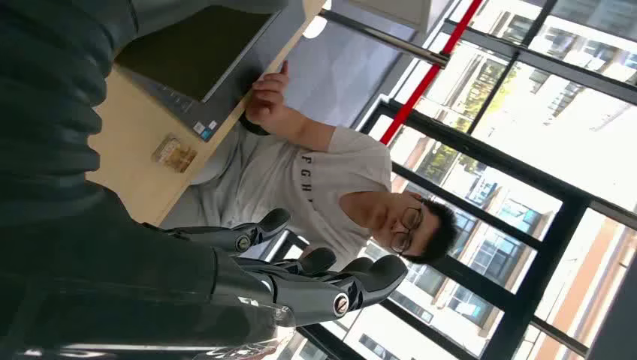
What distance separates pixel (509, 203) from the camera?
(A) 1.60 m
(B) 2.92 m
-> (B) 2.92 m
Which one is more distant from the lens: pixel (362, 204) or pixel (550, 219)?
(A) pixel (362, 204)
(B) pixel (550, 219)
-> (B) pixel (550, 219)
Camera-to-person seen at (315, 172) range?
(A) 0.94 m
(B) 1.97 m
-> (A) 0.94 m
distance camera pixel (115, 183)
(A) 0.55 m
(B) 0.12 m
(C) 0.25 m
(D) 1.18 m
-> (A) 0.55 m
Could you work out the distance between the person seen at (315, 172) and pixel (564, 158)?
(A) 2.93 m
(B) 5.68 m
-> (A) 2.93 m
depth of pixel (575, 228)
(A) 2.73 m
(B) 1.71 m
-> (A) 2.73 m
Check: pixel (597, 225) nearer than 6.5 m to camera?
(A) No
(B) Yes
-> (B) Yes
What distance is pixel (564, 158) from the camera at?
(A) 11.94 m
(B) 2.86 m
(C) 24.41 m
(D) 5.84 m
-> (B) 2.86 m
